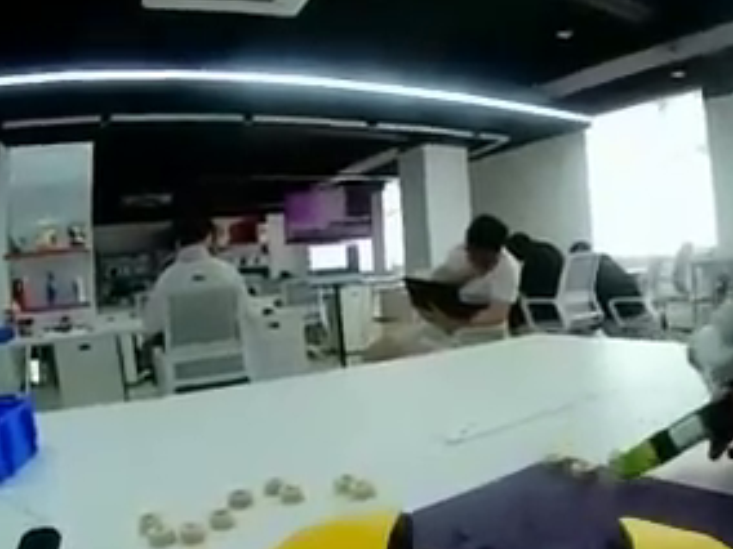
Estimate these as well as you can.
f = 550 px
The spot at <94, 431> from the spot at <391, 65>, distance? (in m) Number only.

4.20

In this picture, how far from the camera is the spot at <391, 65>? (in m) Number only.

4.44

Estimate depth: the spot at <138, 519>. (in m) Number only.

0.49

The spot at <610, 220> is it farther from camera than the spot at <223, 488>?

Yes

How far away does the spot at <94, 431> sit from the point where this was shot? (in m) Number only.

0.83

